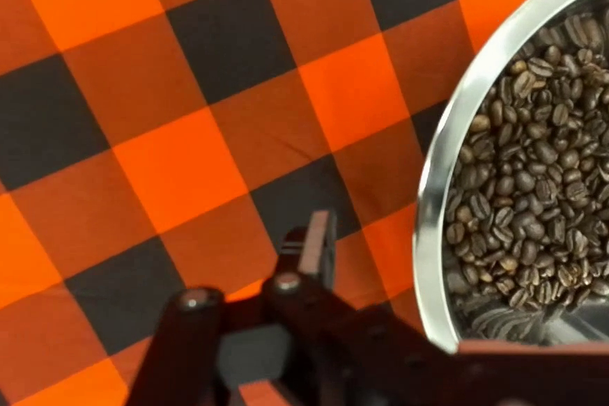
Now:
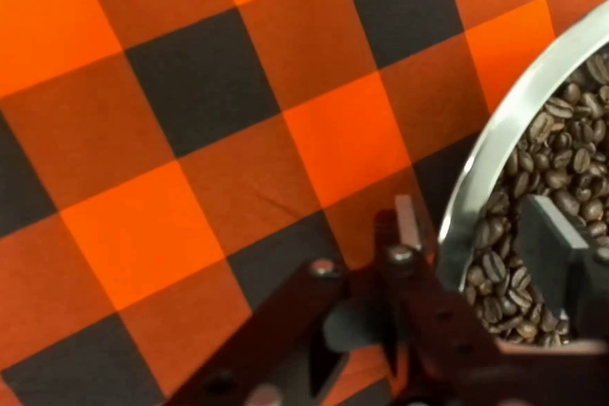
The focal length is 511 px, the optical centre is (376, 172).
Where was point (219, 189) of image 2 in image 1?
[244, 133]
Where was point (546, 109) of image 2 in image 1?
[529, 68]
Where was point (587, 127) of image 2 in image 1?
[565, 85]
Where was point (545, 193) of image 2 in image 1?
[527, 143]
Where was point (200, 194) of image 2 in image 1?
[228, 137]
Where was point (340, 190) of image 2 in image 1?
[347, 137]
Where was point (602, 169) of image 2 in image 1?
[579, 123]
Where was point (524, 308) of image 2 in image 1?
[506, 244]
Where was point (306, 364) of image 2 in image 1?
on the gripper
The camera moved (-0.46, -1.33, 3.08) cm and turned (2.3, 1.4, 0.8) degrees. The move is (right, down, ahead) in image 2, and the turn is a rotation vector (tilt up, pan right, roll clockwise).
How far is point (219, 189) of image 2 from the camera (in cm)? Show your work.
Match in image 1: (244, 133)
Lens distortion: small
Corrected for the turn = (244, 133) rotated by (-2.3, -1.4, -0.8) degrees = (231, 155)
Shift in y = 155 - 189 = -34 px
Pixels from centre = 155 - 172 = -17 px
Depth = (focal length * move down - pixels from centre * move ahead) / shift = (511 * (-1.33) - (-17) * 3.08) / (-34) = (-679.63 - (-52.36)) / (-34) = -627.27 / (-34) = 18.4 cm
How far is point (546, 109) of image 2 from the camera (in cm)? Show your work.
Match in image 1: (529, 68)
Lens distortion: small
Corrected for the turn = (529, 68) rotated by (-2.3, -1.4, -0.8) degrees = (513, 88)
Shift in x = 513 - 546 = -33 px
Pixels from centre = 513 - 376 = 137 px
Depth = (focal length * move right - pixels from centre * move ahead) / shift = (511 * (-0.46) - 137 * 3.08) / (-33) = (-235.06 - 421.96) / (-33) = -657.02 / (-33) = 19.9 cm
